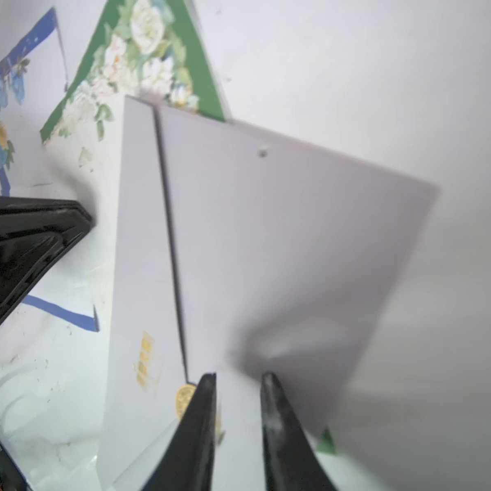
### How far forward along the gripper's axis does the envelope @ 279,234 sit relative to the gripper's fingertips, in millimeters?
~17 millimeters

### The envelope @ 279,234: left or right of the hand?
right

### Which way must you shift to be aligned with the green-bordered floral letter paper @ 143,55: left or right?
left

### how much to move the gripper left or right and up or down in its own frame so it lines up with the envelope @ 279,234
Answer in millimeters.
right by 13 millimeters, then up by 49 millimeters

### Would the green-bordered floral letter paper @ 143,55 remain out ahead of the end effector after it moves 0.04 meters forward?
yep

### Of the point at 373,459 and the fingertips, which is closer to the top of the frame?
the fingertips

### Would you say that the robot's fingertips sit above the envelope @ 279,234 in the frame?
nope

